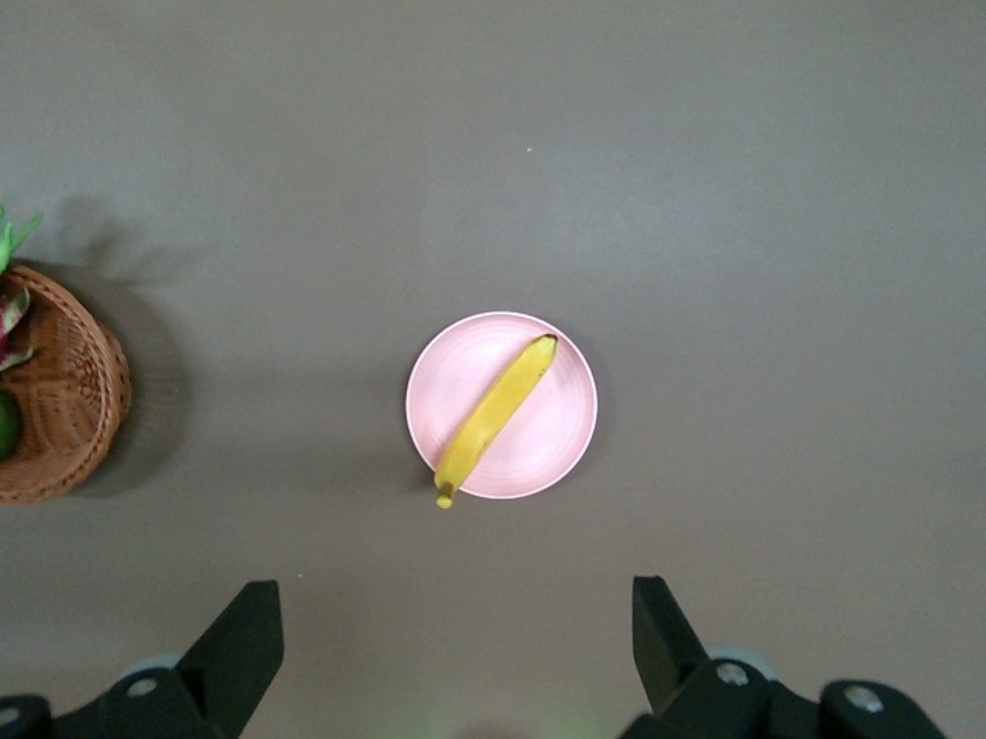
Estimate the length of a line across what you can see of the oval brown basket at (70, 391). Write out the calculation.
True size ~ 20.1 cm
Edge pixels: (65, 290), (65, 491)
Size in pixels = 491 - 290 = 201 px
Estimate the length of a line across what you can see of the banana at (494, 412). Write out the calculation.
True size ~ 19.6 cm
Edge pixels: (439, 489), (550, 334)
Size in pixels = sqrt((550 - 439)**2 + (489 - 334)**2) = 191 px
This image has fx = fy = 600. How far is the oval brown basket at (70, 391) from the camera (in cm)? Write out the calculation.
Distance = focal length * true size / size in pixels = 600 * 20.1 / 201 = 60.0 cm
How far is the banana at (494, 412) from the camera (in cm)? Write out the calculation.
Distance = focal length * true size / size in pixels = 600 * 19.6 / 191 = 61.6 cm
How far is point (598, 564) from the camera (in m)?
0.662
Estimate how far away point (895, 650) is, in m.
0.666
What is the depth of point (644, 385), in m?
0.634
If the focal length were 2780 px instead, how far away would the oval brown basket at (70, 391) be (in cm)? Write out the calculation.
Distance = focal length * true size / size in pixels = 2780 * 20.1 / 201 = 278.0 cm
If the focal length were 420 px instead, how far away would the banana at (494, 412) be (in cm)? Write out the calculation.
Distance = focal length * true size / size in pixels = 420 * 19.6 / 191 = 43.1 cm
